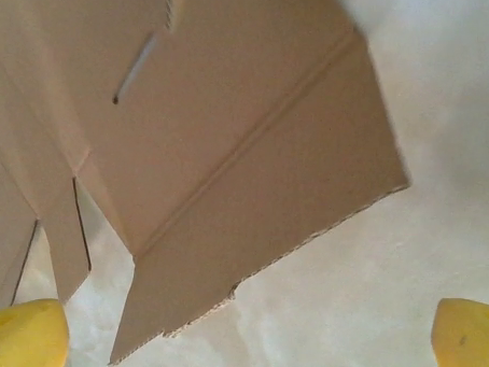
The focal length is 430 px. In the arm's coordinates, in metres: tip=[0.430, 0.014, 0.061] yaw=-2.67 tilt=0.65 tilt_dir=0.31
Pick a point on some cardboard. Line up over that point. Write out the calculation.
Cardboard: at (177, 70)
Where the gripper would land: (348, 227)
Error right in the image ≈ -0.069 m
Error up in the image ≈ 0.043 m
Image right, in the arm's axes = (cos(yaw), sin(yaw)) = (cos(-2.67), sin(-2.67)) = (-0.891, -0.454)
Image up, in the arm's axes = (-sin(yaw), cos(yaw)) = (0.454, -0.891)
Move = error right * image right + error up * image up = -0.069 * (-0.891, -0.454) + 0.043 * (0.454, -0.891) = (0.081, -0.007) m
New position = tip + move = (0.430, 0.014) + (0.081, -0.007) = (0.511, 0.007) m
Distance to move = sqrt(0.081^2 + (-0.007)^2) = 0.081 m
Lined up before the move (within 0.02 m)? 0.081 >= 0.02, so no
